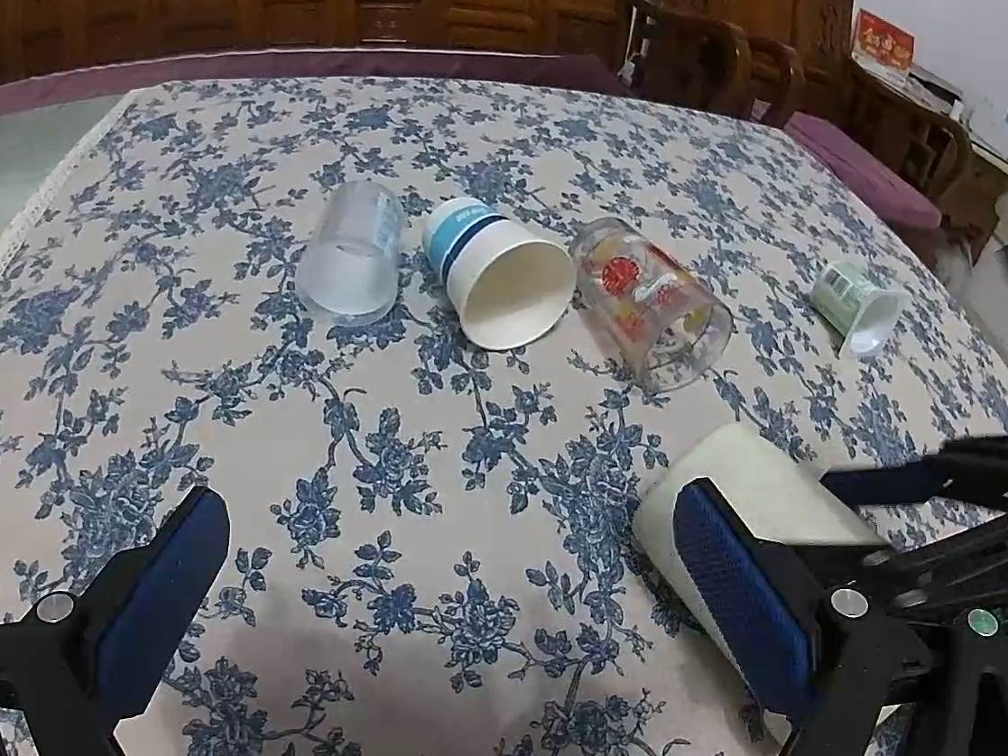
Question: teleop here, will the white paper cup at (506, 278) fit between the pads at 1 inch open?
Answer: no

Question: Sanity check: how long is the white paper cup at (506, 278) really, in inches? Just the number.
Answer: 3.8

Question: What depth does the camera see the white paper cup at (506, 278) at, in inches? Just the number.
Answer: 11.8

